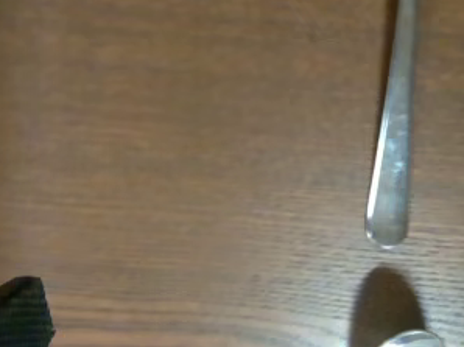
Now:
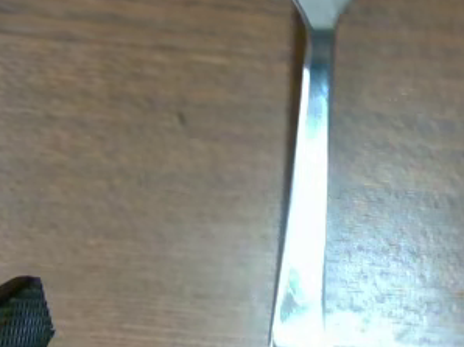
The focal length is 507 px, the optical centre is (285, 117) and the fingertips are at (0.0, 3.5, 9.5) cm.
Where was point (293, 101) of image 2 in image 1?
[387, 25]
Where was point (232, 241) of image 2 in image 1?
[340, 136]
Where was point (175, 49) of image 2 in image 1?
out of view
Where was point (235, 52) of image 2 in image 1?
out of view
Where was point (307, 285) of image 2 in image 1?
[395, 172]
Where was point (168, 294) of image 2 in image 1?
[292, 182]
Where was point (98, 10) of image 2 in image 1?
out of view
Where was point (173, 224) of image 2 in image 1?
[299, 122]
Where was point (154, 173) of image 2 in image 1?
[289, 81]
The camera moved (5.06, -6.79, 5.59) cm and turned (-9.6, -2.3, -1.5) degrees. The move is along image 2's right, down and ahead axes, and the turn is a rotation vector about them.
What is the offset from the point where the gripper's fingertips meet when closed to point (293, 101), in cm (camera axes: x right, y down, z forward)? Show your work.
In image 1: (387, 25)
Lens distortion: small
Without the rotation = (387, 25) rotated by (9.6, 2.3, 1.5) degrees = (417, -65)
Parallax in y = -65 - 101 = -166 px
Pixels from centre = -65 - 117 = -182 px
Depth = (focal length * move down - pixels from centre * move ahead) / parallax = (507 * (-6.79) - (-182) * 5.59) / (-166) = (-3442.53 - (-1017.38)) / (-166) = -2425.15 / (-166) = 14.6 cm
Right of the camera = (x - centre x) * depth / focal length = (293 - 285) * 14.6 / 507 = 0.2 cm
Down from the camera = (y - centre y) * depth / focal length = (101 - 117) * 14.6 / 507 = -0.5 cm
From the fingertips = (right, down, depth) - fingertips = (0.2, -0.5, 14.6) - (0.0, 3.5, 9.5) = (0.2, -4.0, 5.1) cm
Would the fingertips close on that exact spot? no
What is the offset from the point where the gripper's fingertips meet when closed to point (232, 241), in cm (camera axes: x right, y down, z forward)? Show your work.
In image 1: (340, 136)
Lens distortion: small
Without the rotation = (340, 136) rotated by (9.6, 2.3, 1.5) degrees = (362, 52)
Parallax in y = 52 - 241 = -189 px
Pixels from centre = 52 - 117 = -65 px
Depth = (focal length * move down - pixels from centre * move ahead) / parallax = (507 * (-6.79) - (-65) * 5.59) / (-189) = (-3442.53 - (-363.35)) / (-189) = -3079.18 / (-189) = 16.3 cm
Right of the camera = (x - centre x) * depth / focal length = (232 - 285) * 16.3 / 507 = -1.7 cm
Down from the camera = (y - centre y) * depth / focal length = (241 - 117) * 16.3 / 507 = 4.0 cm
From the fingertips = (right, down, depth) - fingertips = (-1.7, 4.0, 16.3) - (0.0, 3.5, 9.5) = (-1.7, 0.5, 6.8) cm
Would the fingertips close on that exact spot? no
